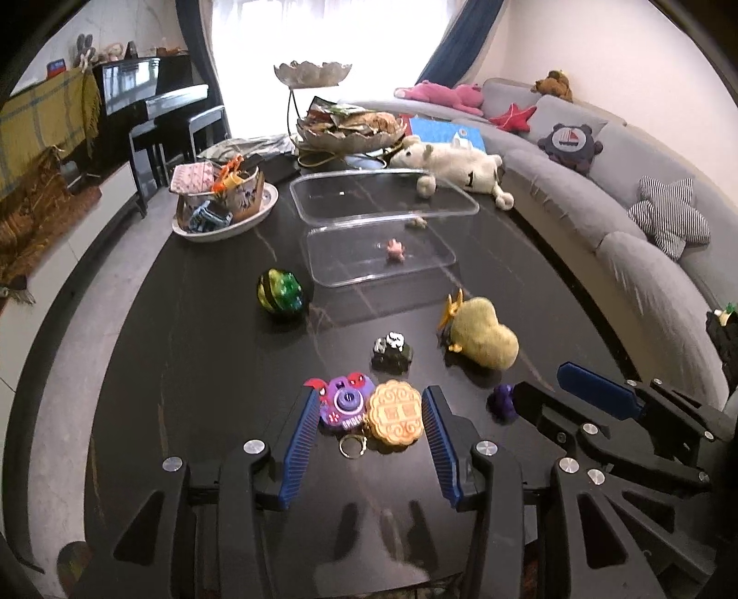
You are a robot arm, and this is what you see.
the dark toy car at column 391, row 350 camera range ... 26.5 cm
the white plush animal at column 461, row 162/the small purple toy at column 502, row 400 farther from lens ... the white plush animal
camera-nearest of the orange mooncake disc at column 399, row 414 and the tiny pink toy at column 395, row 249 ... the orange mooncake disc
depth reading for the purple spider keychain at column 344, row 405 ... 22.7 cm
